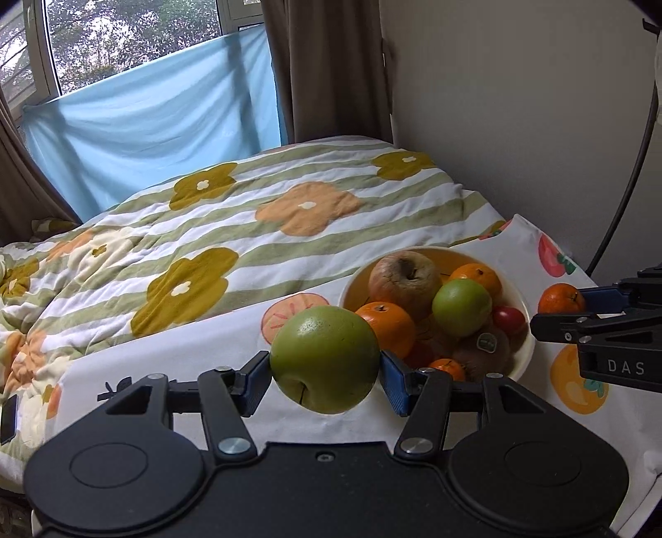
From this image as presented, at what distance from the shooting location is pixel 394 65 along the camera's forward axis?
1.10 meters

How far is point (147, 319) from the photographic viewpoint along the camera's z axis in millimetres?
615

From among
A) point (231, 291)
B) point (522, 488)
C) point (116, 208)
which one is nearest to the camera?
point (522, 488)

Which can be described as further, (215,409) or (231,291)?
(231,291)

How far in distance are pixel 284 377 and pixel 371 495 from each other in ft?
0.28

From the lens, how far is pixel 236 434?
0.07 meters

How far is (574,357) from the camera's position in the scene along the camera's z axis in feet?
0.83

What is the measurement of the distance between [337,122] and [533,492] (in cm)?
154.5

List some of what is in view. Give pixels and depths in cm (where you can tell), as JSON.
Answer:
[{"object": "black cable", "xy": [629, 186]}, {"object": "cream bowl", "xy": [524, 352], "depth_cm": 24.0}, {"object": "orange", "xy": [561, 298], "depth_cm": 15.7}, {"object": "kiwi", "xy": [482, 348], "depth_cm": 23.5}, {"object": "green apple", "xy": [325, 358], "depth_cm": 12.5}]

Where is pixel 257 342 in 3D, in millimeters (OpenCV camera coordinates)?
(-73, 59, 321)

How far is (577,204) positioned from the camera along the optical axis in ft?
2.03

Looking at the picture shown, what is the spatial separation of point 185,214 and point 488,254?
899 millimetres

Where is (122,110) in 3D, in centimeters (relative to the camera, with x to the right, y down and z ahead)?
(-95.0, -82.7, 103.3)

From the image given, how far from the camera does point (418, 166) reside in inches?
36.63

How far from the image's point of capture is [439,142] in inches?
42.84

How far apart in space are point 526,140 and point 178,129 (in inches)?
56.83

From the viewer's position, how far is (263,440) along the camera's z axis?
0.24m

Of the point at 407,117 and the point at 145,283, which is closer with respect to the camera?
the point at 145,283
